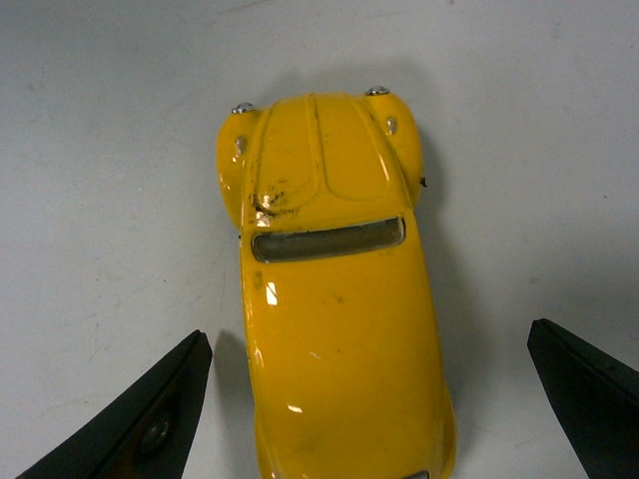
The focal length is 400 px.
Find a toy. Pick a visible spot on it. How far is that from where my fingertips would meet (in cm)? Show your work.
Where the fingertips would meet: pixel (351, 333), depth ≈ 10.0 cm
Toy: pixel (334, 300), depth ≈ 8.1 cm
Ahead = object depth − fingertip depth = 8.1 − 10.0 = -1.9 cm
Right of the fingertips ≈ -0.5 cm
Down from the fingertips ≈ -1.1 cm
Straight-line distance = √(ahead² + right² + down²) = √((-1.9)² + (-0.5)² + (-1.1)²) = 2.3 cm
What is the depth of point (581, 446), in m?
0.082
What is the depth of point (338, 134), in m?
0.089
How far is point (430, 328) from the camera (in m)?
0.085
